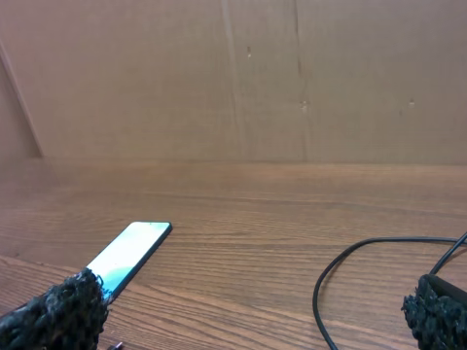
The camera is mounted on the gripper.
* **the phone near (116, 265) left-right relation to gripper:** left
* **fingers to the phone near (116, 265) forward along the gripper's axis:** 25 centimetres
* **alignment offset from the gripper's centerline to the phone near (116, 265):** left 19 centimetres, down 21 centimetres
